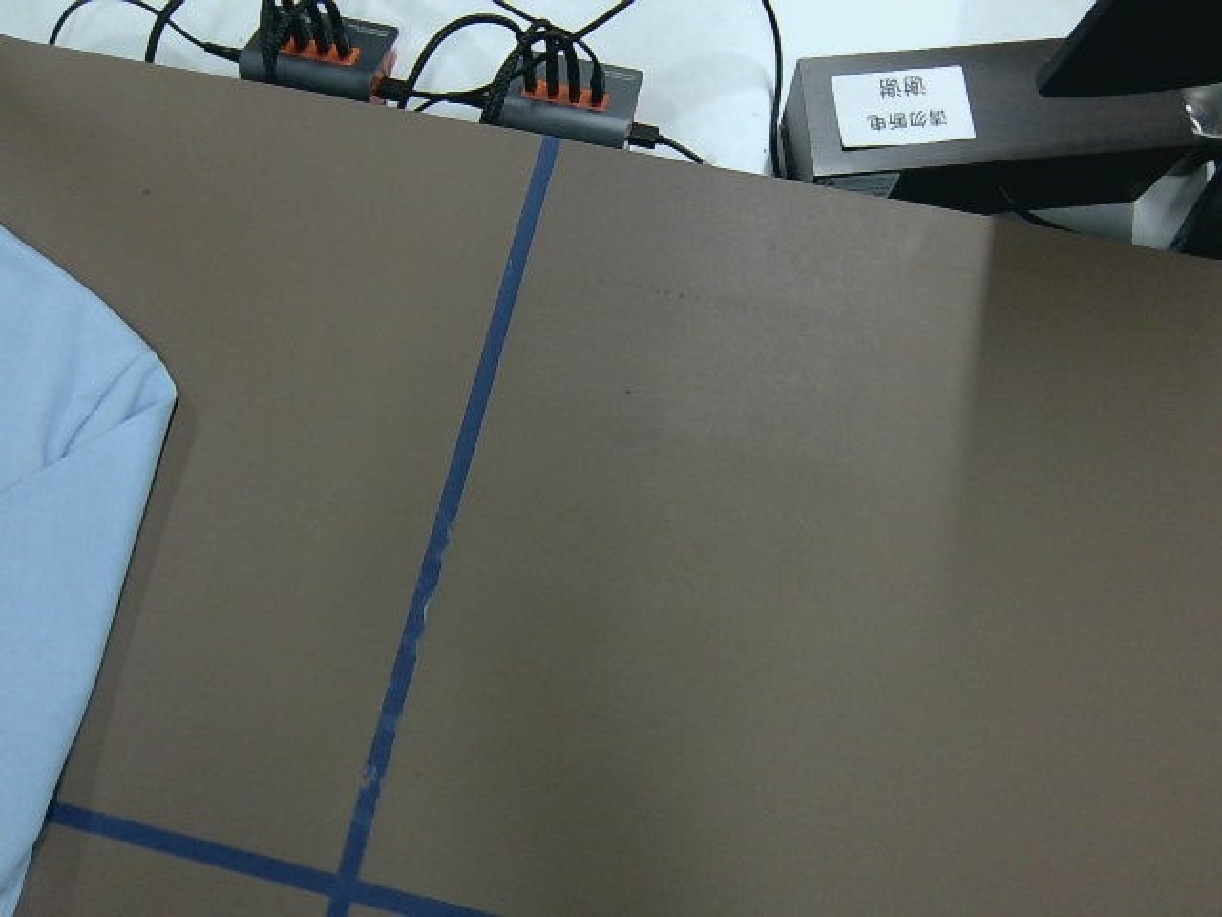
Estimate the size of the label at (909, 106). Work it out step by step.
True span ≈ 7.9 cm
Edges: (836, 113), (968, 102)
Span in pixels = sqrt((968 - 836)^2 + (113 - 102)^2) = 132 px
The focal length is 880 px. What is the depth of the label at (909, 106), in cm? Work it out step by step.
Depth = focal length * true span / span in pixels = 880 * 7.9 / 132 = 52.7 cm
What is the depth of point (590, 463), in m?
0.46
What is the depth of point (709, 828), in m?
0.42
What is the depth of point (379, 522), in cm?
45.3
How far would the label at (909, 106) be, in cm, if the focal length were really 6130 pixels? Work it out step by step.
Depth = focal length * true span / span in pixels = 6130 * 7.9 / 132 = 366.9 cm
